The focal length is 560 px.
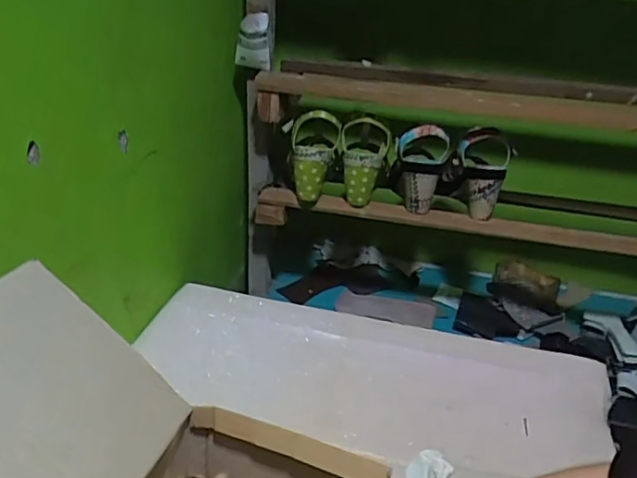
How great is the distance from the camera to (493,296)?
109.9 cm

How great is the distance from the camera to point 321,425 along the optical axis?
0.647m

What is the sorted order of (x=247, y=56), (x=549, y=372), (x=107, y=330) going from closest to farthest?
(x=107, y=330)
(x=549, y=372)
(x=247, y=56)

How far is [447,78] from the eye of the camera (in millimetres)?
874

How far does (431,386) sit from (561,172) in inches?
21.15

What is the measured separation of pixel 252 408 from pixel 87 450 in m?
0.256

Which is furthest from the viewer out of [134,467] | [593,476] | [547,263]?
[547,263]

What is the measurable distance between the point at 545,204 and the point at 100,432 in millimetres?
833

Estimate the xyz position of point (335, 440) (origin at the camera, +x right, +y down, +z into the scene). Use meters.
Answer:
(0.019, 0.228, 0.633)

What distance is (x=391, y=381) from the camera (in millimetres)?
713

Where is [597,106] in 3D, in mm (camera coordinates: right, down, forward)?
(420, -199, 844)

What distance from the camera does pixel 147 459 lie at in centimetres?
43.7

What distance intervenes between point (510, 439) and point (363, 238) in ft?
2.182

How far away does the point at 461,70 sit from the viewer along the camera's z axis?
2.902ft

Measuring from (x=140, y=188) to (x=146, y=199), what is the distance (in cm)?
2.3

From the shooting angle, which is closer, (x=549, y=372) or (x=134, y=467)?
(x=134, y=467)

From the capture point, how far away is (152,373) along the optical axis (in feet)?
1.587

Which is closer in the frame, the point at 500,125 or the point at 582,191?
the point at 500,125

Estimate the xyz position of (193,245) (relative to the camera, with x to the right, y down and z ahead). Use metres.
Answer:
(-0.233, 0.012, 1.042)

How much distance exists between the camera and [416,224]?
90.5 centimetres

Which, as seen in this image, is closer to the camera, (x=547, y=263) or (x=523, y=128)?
(x=523, y=128)

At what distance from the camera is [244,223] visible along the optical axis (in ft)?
3.455

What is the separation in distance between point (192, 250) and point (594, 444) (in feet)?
2.345
